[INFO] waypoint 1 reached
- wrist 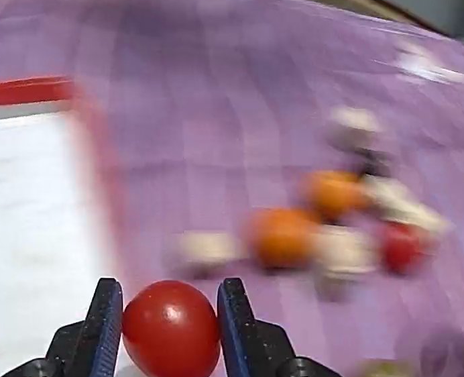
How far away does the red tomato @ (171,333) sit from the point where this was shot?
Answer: Around 10.9 centimeters
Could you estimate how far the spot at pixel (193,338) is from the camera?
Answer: Around 11.0 centimeters
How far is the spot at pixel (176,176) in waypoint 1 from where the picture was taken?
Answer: Around 26.6 centimeters
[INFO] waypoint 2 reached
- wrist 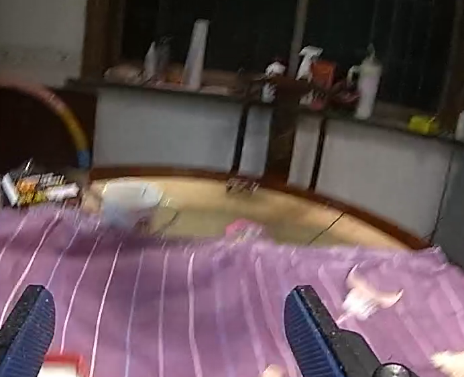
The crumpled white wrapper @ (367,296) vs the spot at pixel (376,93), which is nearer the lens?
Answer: The crumpled white wrapper @ (367,296)
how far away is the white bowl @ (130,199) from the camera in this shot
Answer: Around 66.4 centimeters
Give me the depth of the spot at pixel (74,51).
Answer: Around 162.5 centimeters
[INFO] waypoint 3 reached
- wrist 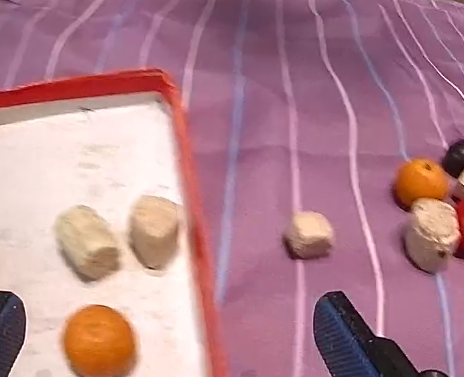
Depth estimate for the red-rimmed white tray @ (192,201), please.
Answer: Around 21.7 centimeters
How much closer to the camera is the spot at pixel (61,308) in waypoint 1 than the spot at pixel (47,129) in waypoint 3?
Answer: 10.9 centimeters
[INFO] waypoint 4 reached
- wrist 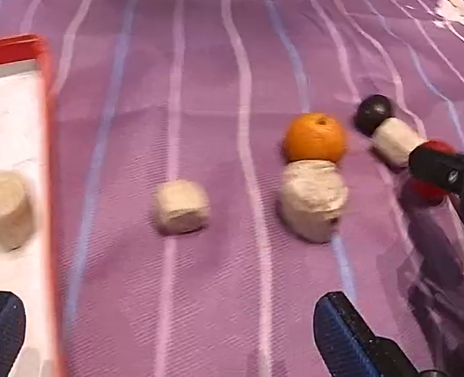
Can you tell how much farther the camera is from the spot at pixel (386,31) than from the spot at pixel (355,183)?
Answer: Around 13.0 centimeters
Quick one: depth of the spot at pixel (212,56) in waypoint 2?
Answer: Around 175.8 centimeters
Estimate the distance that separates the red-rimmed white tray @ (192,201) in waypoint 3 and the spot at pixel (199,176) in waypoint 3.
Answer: Around 5.0 centimeters
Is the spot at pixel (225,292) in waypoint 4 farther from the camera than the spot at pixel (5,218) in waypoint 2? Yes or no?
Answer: No
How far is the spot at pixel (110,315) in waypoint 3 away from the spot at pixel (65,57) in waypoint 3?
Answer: Around 26.3 centimeters
